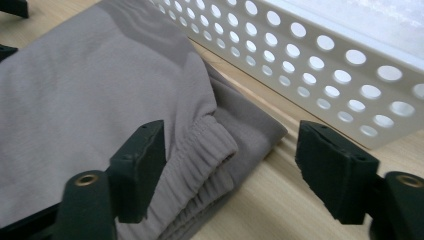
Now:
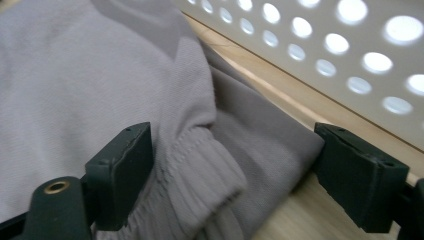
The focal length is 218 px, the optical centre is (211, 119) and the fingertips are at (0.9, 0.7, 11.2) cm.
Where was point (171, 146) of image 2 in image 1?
[189, 127]
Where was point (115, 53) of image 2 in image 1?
[140, 66]
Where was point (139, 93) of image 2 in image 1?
[159, 94]
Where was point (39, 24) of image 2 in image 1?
[78, 42]
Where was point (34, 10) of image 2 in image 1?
[76, 32]
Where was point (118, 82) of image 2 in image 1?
[144, 86]
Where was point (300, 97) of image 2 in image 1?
[271, 100]
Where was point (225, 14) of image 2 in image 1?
[221, 42]
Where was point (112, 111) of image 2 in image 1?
[139, 106]
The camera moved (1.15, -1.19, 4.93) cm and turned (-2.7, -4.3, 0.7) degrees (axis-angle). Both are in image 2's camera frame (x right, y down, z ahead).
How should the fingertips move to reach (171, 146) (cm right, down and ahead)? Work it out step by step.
Same point in image 1: (189, 127)
Lens distortion: small
Without the rotation = (189, 127) rotated by (2.7, 4.3, -0.7) degrees = (205, 117)
Parallax in x = 205 - 171 = 34 px
Pixels from centre = 205 - 211 = -6 px
Depth = (focal length * move right - pixels from centre * move ahead) / parallax = (218 * 1.15 - (-6) * 4.93) / 34 = (250.7 - (-29.58)) / 34 = 280.28 / 34 = 8.2 cm
Right of the camera = (x - centre x) * depth / focal length = (171 - 211) * 8.2 / 218 = -1.5 cm
Down from the camera = (y - centre y) * depth / focal length = (146 - 119) * 8.2 / 218 = 1.0 cm
From the fingertips = (right, down, depth) - fingertips = (-1.5, 1.0, 8.2) - (0.9, 0.7, 11.2) = (-2.4, 0.3, -3.0) cm
If I closed now, would that point be between the fingertips? maybe
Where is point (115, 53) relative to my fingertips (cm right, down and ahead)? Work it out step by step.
Same point in image 1: (140, 66)
Lens distortion: small
Without the rotation = (140, 66) rotated by (2.7, 4.3, -0.7) degrees = (156, 57)
Parallax in x = 156 - 115 = 41 px
Pixels from centre = 156 - 211 = -55 px
Depth = (focal length * move right - pixels from centre * move ahead) / parallax = (218 * 1.15 - (-55) * 4.93) / 41 = (250.7 - (-271.15)) / 41 = 521.85 / 41 = 12.7 cm
Right of the camera = (x - centre x) * depth / focal length = (115 - 211) * 12.7 / 218 = -5.6 cm
Down from the camera = (y - centre y) * depth / focal length = (53 - 119) * 12.7 / 218 = -3.8 cm
From the fingertips = (right, down, depth) - fingertips = (-5.6, -3.8, 12.7) - (0.9, 0.7, 11.2) = (-6.5, -4.5, 1.5) cm
If I closed now, would that point be between the fingertips? no
